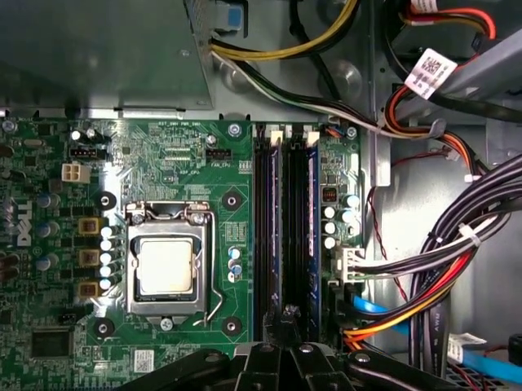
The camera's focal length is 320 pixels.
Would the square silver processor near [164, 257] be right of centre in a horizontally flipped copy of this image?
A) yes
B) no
A
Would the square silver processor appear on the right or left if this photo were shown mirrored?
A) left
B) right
B
